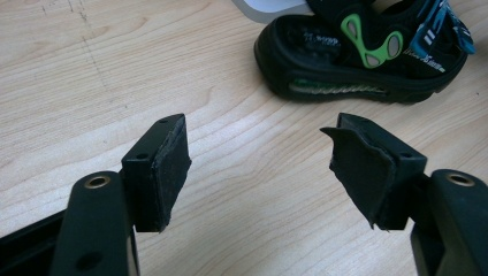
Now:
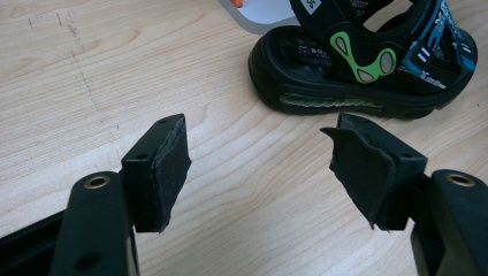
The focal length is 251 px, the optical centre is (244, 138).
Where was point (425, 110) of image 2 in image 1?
[425, 94]
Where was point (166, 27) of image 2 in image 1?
[172, 14]
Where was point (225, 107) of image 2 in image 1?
[228, 90]
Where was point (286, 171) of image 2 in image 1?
[286, 151]
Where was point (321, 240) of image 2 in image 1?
[319, 216]
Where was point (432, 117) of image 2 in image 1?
[431, 101]
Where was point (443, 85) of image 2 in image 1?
[443, 69]
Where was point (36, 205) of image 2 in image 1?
[49, 175]
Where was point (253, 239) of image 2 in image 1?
[254, 213]
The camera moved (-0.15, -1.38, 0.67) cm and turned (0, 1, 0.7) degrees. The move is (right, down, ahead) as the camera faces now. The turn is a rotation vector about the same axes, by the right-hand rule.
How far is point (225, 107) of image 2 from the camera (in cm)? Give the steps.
Same point in image 1: (228, 90)
Lens distortion: small
With the camera's turn undone = (228, 90) rotated by (0, -1, -0.7) degrees = (223, 90)
Shift in y = 90 − 107 = -17 px
Pixels from centre = 90 − 138 = -48 px
Depth = (focal length × move down − pixels from centre × move ahead) ÷ shift = (251 × (-1.38) − (-48) × 0.67) ÷ (-17) = (-346.38 − (-32.16)) ÷ (-17) = -314.22 ÷ (-17) = 18.5 cm
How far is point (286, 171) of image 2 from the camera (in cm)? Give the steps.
Same point in image 1: (286, 151)
Lens distortion: small
With the camera's turn undone = (286, 151) rotated by (0, -1, -0.7) degrees = (282, 150)
Shift in y = 150 − 171 = -21 px
Pixels from centre = 150 − 138 = 12 px
Depth = (focal length × move down − pixels from centre × move ahead) ÷ shift = (251 × (-1.38) − 12 × 0.67) ÷ (-21) = (-346.38 − 8.04) ÷ (-21) = -354.42 ÷ (-21) = 16.9 cm
